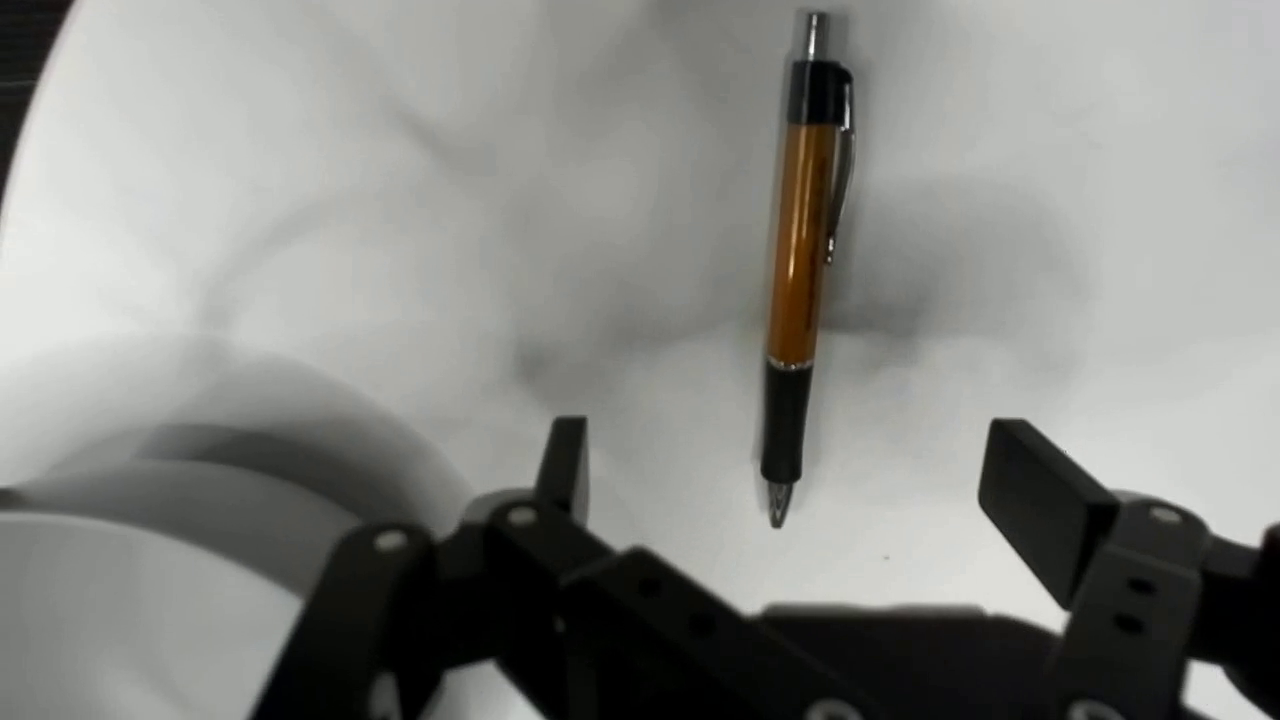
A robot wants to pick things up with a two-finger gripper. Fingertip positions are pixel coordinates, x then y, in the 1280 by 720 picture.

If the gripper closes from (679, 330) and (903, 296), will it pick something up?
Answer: Yes

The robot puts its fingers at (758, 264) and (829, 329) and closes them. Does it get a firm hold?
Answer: No

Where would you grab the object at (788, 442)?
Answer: [[743, 293], [844, 301]]

